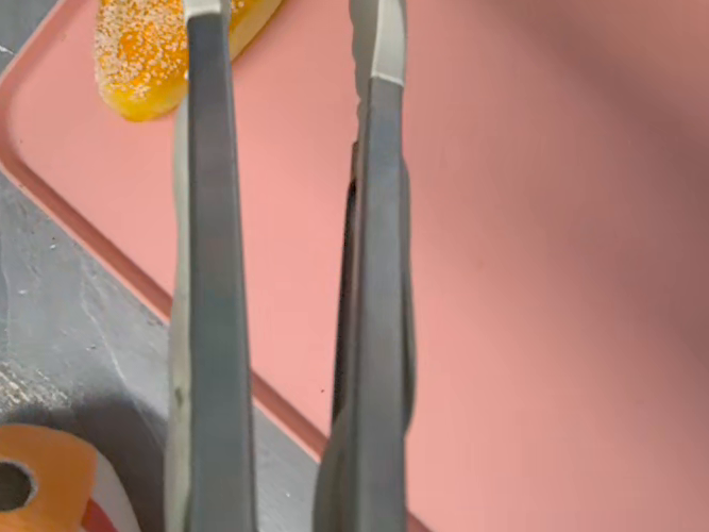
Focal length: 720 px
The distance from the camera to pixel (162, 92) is 29.9 cm.
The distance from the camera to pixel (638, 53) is 32.7 cm.
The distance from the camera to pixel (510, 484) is 31.6 cm.
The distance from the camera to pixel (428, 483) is 31.7 cm.
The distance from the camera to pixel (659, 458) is 31.6 cm.
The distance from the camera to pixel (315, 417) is 32.0 cm.
